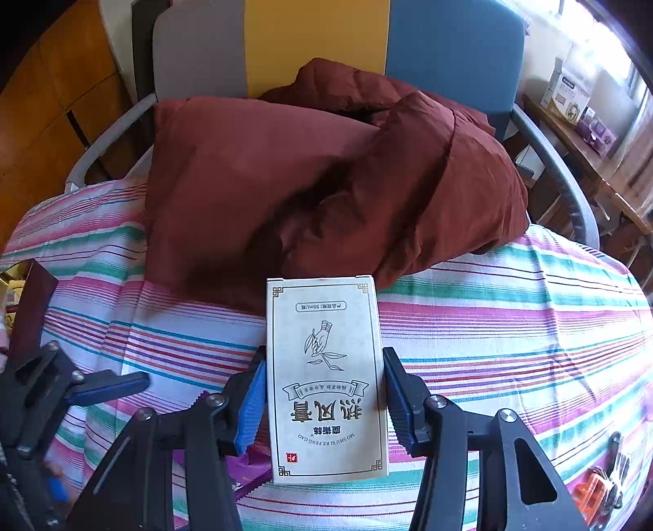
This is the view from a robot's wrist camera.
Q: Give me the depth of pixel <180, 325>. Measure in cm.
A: about 16 cm
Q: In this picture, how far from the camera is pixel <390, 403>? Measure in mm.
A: about 92 mm
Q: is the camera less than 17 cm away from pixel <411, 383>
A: yep
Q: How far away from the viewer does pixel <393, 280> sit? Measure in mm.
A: about 163 mm
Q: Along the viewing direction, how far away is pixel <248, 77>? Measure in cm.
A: about 50 cm
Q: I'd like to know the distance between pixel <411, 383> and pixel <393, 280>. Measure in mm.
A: about 86 mm
